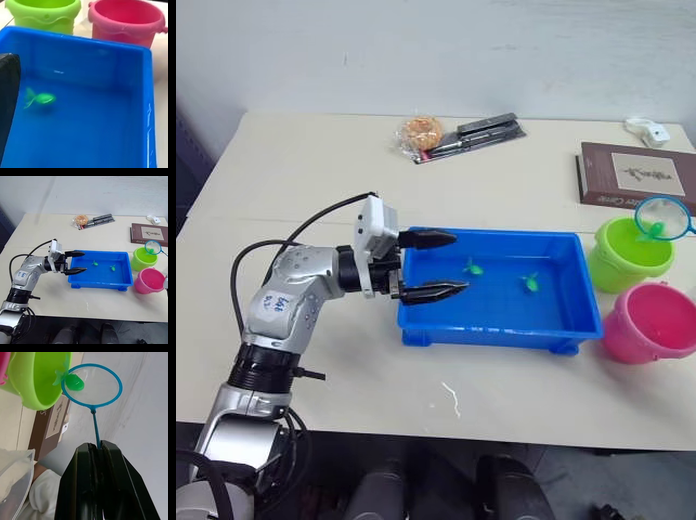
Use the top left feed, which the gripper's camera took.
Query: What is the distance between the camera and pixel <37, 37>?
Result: 32.3 cm.
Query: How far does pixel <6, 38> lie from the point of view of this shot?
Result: 31.5 cm.
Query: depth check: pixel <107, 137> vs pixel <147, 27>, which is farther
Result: Pixel <147, 27>.
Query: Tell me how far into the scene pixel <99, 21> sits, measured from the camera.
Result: 35.1 cm.
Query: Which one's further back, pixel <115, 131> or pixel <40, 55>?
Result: Pixel <40, 55>.
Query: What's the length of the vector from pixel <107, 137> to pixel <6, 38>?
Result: 16.9 cm.
